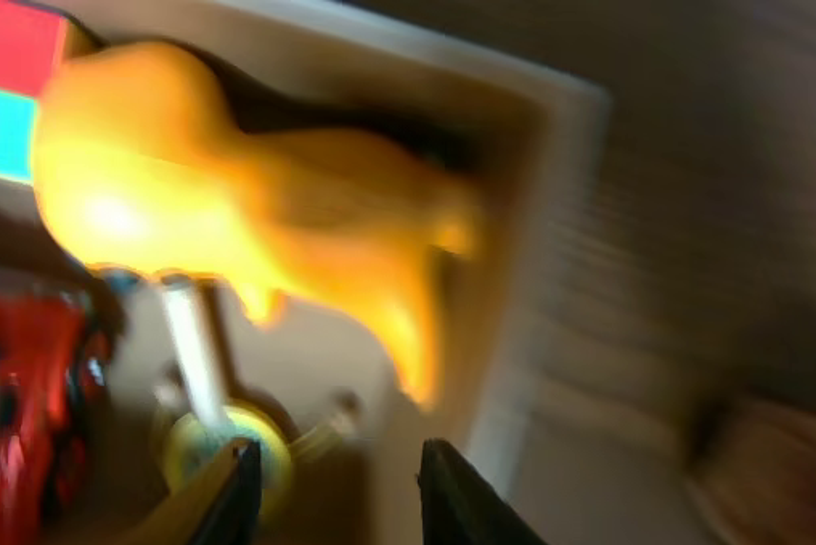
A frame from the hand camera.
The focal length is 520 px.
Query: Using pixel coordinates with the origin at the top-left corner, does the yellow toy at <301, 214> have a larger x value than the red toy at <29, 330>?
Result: yes
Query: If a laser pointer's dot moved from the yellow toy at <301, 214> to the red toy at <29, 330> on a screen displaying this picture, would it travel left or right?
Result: left
